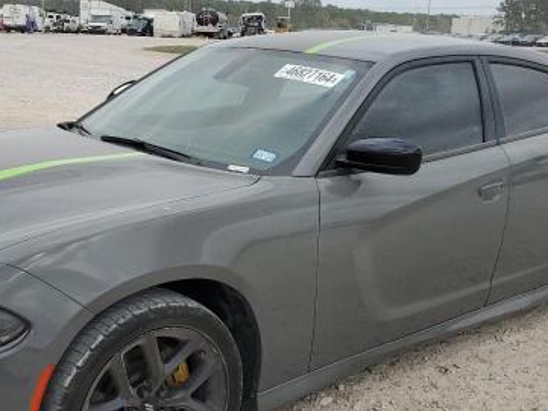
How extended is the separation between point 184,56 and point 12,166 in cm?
150

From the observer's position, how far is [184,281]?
2.70 metres

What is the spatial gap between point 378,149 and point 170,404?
1170 millimetres

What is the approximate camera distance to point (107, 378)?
8.09 feet

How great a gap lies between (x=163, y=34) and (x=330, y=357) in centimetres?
6064

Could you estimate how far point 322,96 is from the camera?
10.9 feet

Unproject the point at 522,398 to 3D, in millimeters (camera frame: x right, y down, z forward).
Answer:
(1111, 865, 3675)

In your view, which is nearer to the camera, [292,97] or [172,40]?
[292,97]

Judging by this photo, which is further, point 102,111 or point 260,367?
point 102,111

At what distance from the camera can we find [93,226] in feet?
8.01

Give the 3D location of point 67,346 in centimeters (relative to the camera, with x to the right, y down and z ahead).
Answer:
(-60, 41, 229)

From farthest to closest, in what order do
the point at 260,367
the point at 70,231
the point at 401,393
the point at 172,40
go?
1. the point at 172,40
2. the point at 401,393
3. the point at 260,367
4. the point at 70,231

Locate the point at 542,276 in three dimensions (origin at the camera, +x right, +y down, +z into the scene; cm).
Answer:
(138, 37, 425)

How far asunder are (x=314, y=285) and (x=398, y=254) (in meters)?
0.47

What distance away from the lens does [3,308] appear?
7.22 ft

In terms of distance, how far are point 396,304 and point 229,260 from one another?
969 millimetres

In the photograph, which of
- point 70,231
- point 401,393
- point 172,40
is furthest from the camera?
point 172,40

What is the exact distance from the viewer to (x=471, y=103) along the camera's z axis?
3786 millimetres

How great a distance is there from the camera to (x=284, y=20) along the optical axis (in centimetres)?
6677

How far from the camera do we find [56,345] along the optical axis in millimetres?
2255

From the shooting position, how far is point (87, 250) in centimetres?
237

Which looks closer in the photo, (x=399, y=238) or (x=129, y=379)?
(x=129, y=379)

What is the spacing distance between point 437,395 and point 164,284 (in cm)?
161
